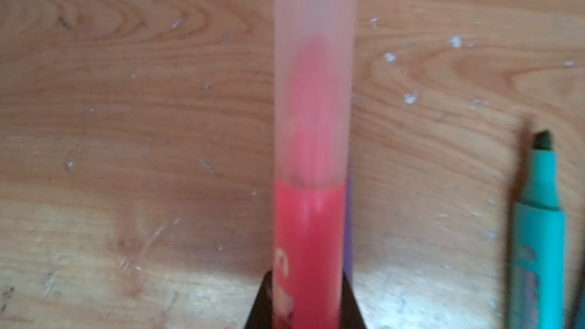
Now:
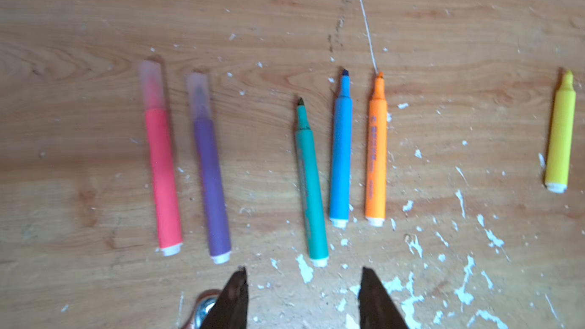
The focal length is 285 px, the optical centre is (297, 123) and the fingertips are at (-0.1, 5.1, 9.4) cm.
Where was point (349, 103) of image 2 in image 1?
out of view
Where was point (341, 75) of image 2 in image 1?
out of view
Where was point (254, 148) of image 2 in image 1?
[420, 215]
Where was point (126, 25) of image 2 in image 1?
out of view
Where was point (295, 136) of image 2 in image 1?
[517, 213]
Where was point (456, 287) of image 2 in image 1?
out of view
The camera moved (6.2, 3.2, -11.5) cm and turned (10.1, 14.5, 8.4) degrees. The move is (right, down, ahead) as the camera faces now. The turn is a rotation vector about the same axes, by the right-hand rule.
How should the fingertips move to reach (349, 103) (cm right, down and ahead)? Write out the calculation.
Same point in image 1: out of view, so can't triangulate
Depth: about 24.1 cm
Right of the camera = (x - centre x) * depth / focal length = (349 - 297) * 24.1 / 285 = 4.4 cm
Down from the camera = (y - centre y) * depth / focal length = (103 - 123) * 24.1 / 285 = -1.7 cm
Offset = (right, down, depth) - fingertips = (4.4, -1.7, 24.1) - (-0.1, 5.1, 9.4) = (4.5, -6.8, 14.7) cm
Between the fingers? no
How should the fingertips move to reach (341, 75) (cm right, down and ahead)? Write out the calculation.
Same point in image 1: out of view, so can't triangulate
Depth: about 25.8 cm
Right of the camera: about 3.9 cm
Down from the camera: about -4.0 cm
Offset = (right, down, depth) - fingertips = (3.9, -4.0, 25.8) - (-0.1, 5.1, 9.4) = (4.0, -9.1, 16.4) cm
Between the fingers? no
